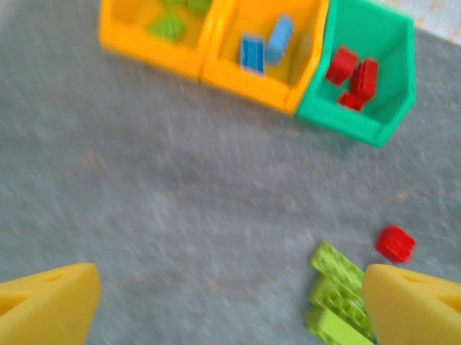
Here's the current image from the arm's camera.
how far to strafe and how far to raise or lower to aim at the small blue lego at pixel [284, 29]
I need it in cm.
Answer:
Right: 7.0 cm, up: 8.2 cm
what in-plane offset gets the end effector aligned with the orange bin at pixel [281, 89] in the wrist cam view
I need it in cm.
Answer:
Right: 5.8 cm, up: 1.6 cm
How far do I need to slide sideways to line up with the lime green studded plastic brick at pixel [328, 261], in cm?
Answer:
Right: 10.6 cm
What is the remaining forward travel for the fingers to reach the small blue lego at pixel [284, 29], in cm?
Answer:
35.8 cm
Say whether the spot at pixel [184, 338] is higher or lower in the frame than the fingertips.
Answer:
Lower
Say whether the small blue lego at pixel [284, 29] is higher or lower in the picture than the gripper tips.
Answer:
Higher
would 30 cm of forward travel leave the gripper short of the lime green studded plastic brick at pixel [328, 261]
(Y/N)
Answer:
N
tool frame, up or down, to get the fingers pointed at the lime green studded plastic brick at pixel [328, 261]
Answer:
Down
